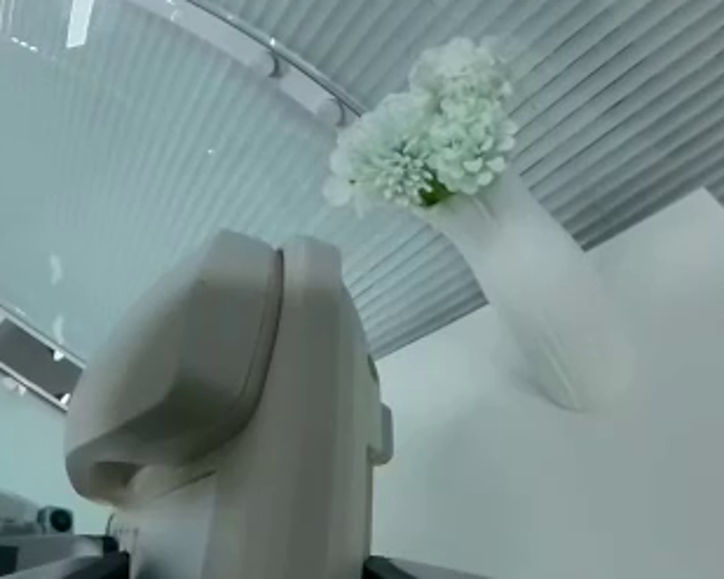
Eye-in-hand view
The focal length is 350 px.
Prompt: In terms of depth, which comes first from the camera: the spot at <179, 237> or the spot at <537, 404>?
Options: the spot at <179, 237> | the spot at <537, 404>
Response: the spot at <537, 404>

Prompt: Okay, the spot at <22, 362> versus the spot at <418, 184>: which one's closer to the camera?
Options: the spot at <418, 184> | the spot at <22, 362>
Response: the spot at <418, 184>

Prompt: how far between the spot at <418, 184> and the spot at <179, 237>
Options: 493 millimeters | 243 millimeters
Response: 493 millimeters

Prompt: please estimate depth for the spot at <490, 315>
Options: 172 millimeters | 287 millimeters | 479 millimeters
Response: 479 millimeters

